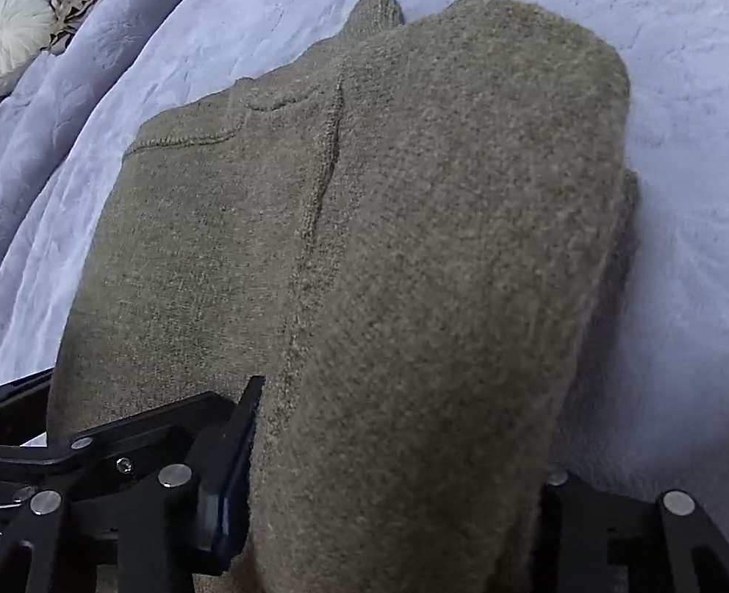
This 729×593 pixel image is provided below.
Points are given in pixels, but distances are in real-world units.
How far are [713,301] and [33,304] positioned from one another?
0.47 m

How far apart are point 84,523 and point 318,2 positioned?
235mm

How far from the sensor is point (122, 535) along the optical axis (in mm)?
61

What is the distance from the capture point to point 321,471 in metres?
0.07

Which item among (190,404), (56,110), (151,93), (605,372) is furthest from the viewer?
(56,110)

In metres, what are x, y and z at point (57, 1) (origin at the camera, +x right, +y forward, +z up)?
(-0.879, 0.860, 0.829)

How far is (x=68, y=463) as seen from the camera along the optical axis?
9.6 cm

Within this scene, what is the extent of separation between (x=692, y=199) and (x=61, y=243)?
0.42 meters

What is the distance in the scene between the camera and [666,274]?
0.09m

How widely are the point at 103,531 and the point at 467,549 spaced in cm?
6.4

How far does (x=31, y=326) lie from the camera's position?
0.33 m

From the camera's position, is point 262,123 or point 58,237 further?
point 58,237

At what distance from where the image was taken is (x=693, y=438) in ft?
0.24

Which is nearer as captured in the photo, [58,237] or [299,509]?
[299,509]

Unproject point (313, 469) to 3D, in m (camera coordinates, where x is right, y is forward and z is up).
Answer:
(-0.008, 0.070, -0.029)

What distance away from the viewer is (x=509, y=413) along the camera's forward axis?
62mm

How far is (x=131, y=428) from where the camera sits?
0.371 ft

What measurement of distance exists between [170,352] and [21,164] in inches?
17.76

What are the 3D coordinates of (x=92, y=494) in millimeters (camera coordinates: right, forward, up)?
(-71, 95, -53)

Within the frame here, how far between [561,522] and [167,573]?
65mm

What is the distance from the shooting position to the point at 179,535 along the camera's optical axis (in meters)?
0.07

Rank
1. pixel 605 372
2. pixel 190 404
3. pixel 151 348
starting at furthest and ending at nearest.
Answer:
pixel 151 348 → pixel 190 404 → pixel 605 372

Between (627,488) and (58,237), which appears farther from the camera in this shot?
(58,237)
